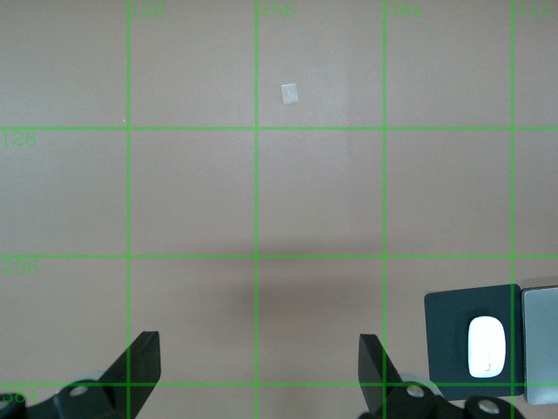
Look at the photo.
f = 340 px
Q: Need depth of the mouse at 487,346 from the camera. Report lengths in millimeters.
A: 572 mm
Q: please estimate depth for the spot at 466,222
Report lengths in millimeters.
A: 558 mm
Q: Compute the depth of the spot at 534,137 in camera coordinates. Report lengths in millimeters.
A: 535 mm
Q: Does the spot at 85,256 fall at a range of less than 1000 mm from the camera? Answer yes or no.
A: yes
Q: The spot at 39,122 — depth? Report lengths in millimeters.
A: 565 mm
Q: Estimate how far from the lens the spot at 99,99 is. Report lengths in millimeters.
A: 556 mm
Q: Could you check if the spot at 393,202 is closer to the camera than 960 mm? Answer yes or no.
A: yes
